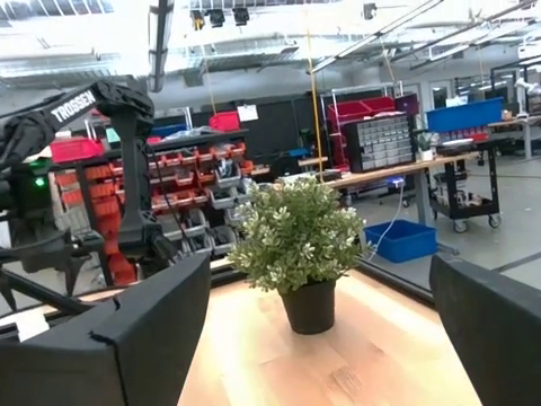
- quick check: point (344, 52) or point (379, 160) closer to cam?
a: point (344, 52)
b: point (379, 160)
- b
- Q: distance between point (379, 160) and point (344, 52)?
a: 292 centimetres
b: 615 centimetres
c: 139 centimetres
- a
- Estimate the camera's range to point (523, 316).
a: 7 centimetres
b: 4 centimetres
c: 2 centimetres
d: 3 centimetres
- a
- How distant is point (427, 62) from point (523, 316)?
a: 587 centimetres
b: 1237 centimetres
- a
- What's the straight distance from point (462, 85) over to point (393, 143)?
a: 328 centimetres
b: 159 centimetres
c: 679 centimetres
d: 77 centimetres
- a
- So how far away from us is point (462, 85) in this picture?
a: 322 centimetres
b: 831 centimetres
c: 518 centimetres
- c
- Give me the depth of point (393, 143).
a: 277 centimetres
b: 31 centimetres
c: 64 centimetres
d: 133 centimetres
- a
- Compute the depth of point (427, 62) in camera coordinates.
a: 512 centimetres
b: 356 centimetres
- a
